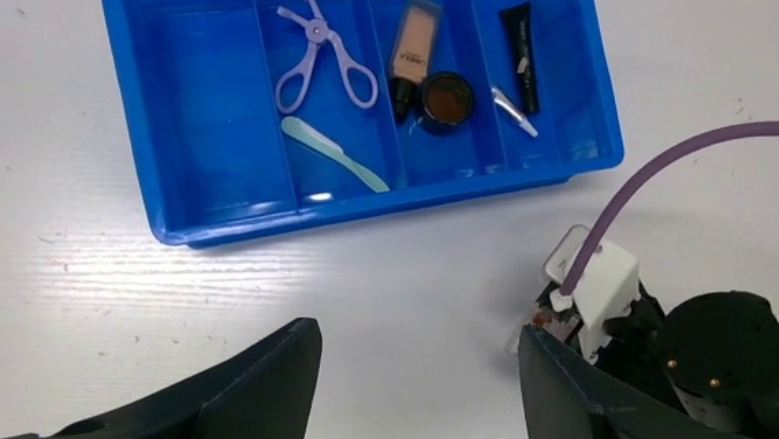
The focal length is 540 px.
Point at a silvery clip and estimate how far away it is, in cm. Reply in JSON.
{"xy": [511, 107], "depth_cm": 47.4}
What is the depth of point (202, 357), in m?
0.415
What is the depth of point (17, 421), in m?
0.381
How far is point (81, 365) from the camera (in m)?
0.393
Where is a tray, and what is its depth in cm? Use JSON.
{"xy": [193, 92], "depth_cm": 41.9}
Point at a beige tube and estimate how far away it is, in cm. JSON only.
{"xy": [407, 52], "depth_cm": 43.0}
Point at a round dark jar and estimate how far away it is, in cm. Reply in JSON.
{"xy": [447, 100], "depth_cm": 43.9}
